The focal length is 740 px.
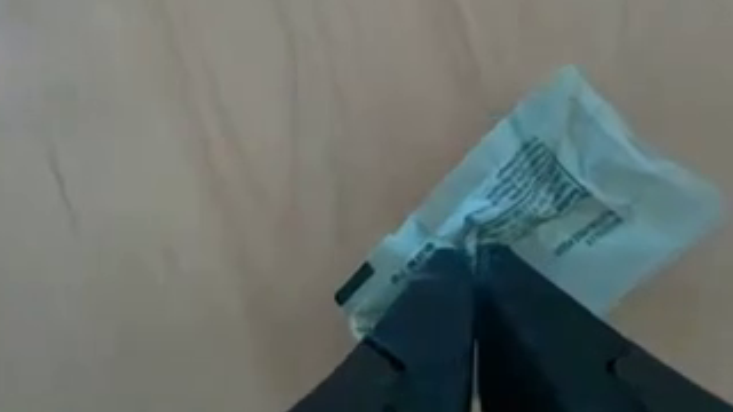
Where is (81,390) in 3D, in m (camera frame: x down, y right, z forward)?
(0.028, -0.043, 0.114)

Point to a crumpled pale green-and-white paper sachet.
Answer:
(564,200)

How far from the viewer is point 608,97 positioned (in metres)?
0.109

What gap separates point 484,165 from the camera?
4.23 inches

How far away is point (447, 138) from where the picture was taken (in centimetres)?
11.0

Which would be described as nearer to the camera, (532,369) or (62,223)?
(532,369)

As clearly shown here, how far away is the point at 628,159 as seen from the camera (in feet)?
0.348

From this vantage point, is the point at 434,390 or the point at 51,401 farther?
the point at 51,401

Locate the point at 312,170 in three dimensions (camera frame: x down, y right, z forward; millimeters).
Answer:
(-5, -8, 112)

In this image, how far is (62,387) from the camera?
11.4cm

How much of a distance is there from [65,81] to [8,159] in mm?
15

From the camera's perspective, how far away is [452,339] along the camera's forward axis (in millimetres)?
75

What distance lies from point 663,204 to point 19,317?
0.097 meters

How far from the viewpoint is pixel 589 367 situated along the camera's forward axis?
0.225ft

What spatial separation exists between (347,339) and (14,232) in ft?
0.175

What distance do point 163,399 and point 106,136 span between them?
41 millimetres

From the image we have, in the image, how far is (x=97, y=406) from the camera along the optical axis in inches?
4.48
